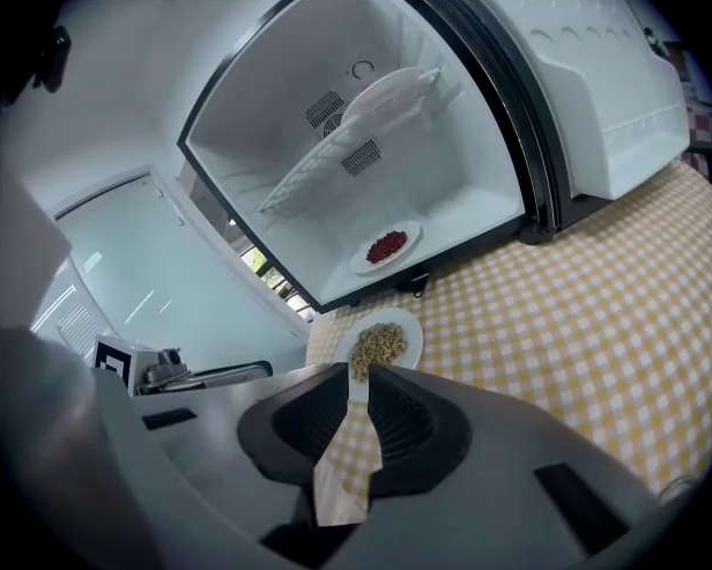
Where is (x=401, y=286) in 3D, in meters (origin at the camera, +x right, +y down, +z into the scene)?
(0.082, 0.002, 0.306)

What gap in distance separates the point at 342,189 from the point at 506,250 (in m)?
0.375

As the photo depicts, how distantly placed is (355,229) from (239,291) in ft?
4.510

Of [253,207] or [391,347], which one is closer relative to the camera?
[391,347]

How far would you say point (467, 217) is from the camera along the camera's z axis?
0.784 feet

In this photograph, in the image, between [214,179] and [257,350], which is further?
[257,350]

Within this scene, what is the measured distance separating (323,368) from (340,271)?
0.309 metres

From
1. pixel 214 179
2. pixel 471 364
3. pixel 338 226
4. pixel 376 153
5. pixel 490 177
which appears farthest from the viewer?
pixel 338 226

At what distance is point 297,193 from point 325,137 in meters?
0.152

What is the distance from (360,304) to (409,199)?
0.906 ft

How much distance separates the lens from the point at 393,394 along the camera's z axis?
7.8 cm

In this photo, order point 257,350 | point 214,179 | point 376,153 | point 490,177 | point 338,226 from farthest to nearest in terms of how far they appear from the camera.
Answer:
point 257,350
point 338,226
point 376,153
point 214,179
point 490,177

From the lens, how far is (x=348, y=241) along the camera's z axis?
1.567 feet

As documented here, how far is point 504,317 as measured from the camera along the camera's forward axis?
16.0cm

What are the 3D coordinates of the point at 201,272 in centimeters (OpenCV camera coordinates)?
(-124.9, -9.4, 114.7)

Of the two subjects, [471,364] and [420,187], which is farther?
[420,187]

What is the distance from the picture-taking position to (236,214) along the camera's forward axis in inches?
10.19

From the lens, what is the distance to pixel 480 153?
0.617ft

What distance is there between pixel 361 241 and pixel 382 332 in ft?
0.936

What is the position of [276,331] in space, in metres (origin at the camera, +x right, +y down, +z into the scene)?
(-0.739, 0.435, 1.530)

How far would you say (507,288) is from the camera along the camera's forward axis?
178 mm

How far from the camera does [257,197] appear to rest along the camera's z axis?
294mm

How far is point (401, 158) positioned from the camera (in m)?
0.332
